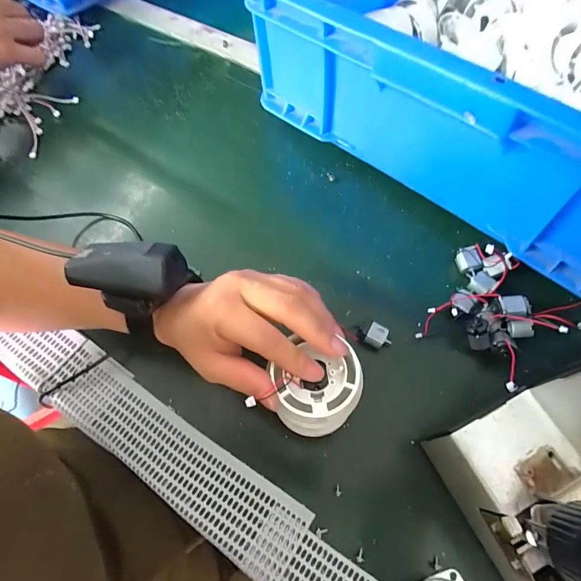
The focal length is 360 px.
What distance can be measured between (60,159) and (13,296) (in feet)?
0.771

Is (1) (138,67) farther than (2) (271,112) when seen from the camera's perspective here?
Yes

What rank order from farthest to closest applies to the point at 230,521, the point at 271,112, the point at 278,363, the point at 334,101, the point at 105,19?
the point at 105,19
the point at 271,112
the point at 334,101
the point at 230,521
the point at 278,363

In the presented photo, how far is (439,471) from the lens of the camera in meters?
0.250

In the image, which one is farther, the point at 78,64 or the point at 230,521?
the point at 78,64

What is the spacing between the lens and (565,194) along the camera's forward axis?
23.9 centimetres

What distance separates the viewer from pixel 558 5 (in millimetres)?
356

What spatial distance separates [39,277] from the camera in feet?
0.887

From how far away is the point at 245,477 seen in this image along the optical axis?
0.267m

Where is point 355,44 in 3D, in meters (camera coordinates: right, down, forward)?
(0.049, -0.181, 0.273)

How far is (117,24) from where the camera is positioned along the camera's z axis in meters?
0.533

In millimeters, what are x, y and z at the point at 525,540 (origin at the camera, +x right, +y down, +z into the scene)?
(124, 132, 178)

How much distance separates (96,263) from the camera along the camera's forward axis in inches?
8.97

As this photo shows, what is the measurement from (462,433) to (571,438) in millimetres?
58

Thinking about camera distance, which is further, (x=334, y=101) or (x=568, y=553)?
(x=334, y=101)

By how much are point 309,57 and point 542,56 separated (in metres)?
0.261

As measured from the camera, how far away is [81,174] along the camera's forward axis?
1.434 feet

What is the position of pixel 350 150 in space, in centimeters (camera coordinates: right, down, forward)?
(6.2, -14.4, 37.5)

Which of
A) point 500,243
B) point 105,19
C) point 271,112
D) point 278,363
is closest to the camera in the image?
point 278,363

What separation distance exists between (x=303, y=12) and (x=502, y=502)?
1.178 feet

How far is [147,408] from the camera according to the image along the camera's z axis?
0.295 m

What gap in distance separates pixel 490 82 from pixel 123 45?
0.507m

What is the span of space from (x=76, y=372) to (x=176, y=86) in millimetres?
366
